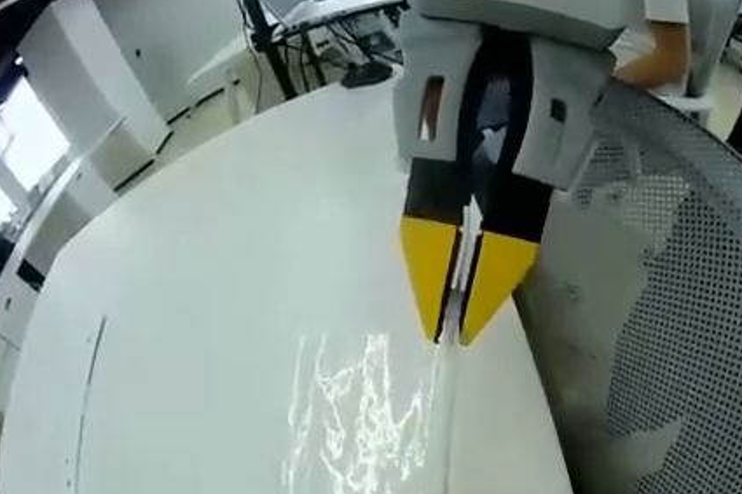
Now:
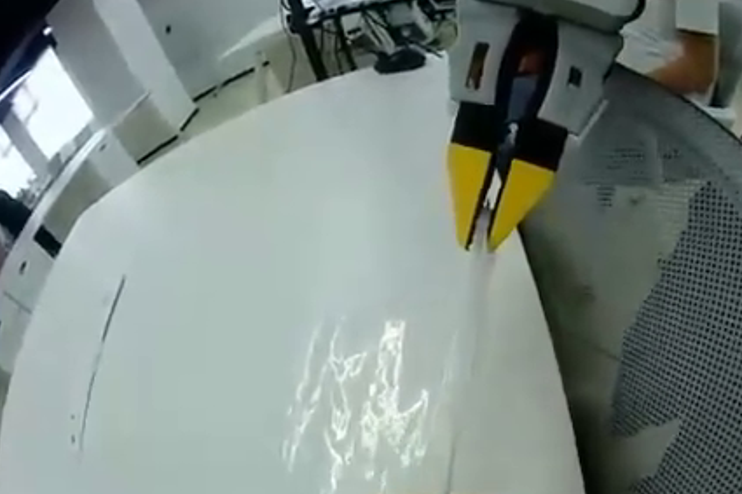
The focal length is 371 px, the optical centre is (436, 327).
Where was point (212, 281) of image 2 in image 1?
[194, 310]
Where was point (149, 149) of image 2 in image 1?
[125, 175]
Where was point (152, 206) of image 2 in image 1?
[132, 236]
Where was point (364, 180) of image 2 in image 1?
[338, 197]
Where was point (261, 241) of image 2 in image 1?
[240, 266]
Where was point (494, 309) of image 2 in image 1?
hidden
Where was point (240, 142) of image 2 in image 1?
[214, 165]
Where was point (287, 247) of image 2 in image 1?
[266, 270]
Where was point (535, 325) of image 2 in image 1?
[520, 334]
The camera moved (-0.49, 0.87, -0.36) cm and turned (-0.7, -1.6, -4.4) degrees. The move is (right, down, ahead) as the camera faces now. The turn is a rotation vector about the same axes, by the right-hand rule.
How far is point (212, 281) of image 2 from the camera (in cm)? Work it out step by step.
Same point in image 1: (194, 310)
Lens distortion: too large to triangulate
Depth by eye ≈ 37.4 cm
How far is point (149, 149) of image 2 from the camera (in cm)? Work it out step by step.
Same point in image 1: (125, 175)
Lens distortion: too large to triangulate
Depth by eye ≈ 272.0 cm
